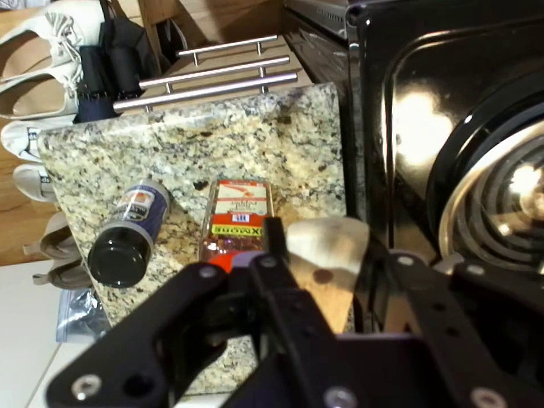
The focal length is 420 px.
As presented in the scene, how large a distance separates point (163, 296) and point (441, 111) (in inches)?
10.46

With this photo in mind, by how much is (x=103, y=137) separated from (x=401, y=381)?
0.336m

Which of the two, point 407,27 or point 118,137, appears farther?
point 118,137

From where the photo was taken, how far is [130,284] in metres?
0.302

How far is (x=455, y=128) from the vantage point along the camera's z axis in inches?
12.45

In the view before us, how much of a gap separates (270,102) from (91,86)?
41.5 centimetres

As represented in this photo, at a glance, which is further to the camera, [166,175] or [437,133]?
[166,175]

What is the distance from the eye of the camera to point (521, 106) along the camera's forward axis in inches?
12.03

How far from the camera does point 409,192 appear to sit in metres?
0.339

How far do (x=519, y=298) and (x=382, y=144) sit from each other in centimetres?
21.4

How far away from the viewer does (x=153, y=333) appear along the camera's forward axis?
95mm

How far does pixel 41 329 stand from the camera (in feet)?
3.540

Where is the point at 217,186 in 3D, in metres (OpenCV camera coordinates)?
(-0.048, -0.016, 0.360)

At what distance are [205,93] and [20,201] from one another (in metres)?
1.087

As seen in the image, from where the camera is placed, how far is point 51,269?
0.742 meters

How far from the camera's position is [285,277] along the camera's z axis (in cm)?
11.8

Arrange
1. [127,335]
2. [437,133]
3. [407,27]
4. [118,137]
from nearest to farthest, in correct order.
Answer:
[127,335], [407,27], [437,133], [118,137]

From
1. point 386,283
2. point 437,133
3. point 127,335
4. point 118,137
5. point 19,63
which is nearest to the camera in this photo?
point 127,335

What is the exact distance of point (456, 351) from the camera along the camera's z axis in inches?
3.35

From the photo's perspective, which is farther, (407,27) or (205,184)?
(205,184)

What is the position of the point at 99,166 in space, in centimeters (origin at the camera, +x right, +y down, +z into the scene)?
(-15.8, -3.5, 36.9)

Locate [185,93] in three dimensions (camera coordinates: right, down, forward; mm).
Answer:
(-89, -113, 422)

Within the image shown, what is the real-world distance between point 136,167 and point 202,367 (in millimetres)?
285
